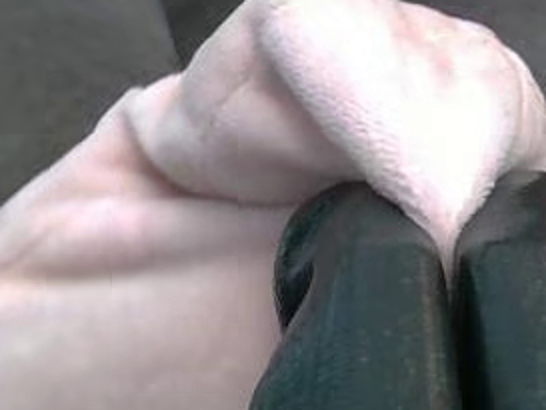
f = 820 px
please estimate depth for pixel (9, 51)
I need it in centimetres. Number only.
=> 50.6
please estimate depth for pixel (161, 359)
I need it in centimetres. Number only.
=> 12.1
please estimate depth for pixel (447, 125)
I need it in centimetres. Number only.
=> 9.0
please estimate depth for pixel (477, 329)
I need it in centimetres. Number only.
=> 6.7
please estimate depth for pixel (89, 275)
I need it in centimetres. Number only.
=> 13.0
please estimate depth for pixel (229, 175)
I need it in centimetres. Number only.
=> 11.4
